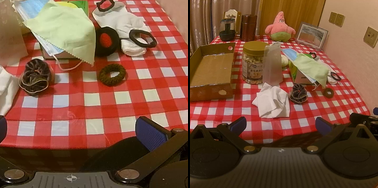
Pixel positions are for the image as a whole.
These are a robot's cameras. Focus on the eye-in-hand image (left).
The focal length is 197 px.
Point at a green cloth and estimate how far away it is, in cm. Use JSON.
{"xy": [67, 27], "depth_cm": 34.9}
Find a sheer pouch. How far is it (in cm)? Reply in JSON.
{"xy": [2, 32], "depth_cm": 38.8}
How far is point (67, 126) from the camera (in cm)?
30.4
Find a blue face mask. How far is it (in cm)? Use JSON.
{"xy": [32, 7], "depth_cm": 40.3}
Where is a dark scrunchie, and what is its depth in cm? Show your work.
Pixel: (35, 78)
Endpoints: (22, 88), (48, 65)
Size in the image = sqrt((48 - 22)^2 + (88 - 65)^2) = 35 px
Real size ≈ 6.6 cm
Depth = focal length * real size / size in the image = 197 * 6.6 / 35 = 37.1 cm
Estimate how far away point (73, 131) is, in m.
0.297
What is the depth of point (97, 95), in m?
0.345
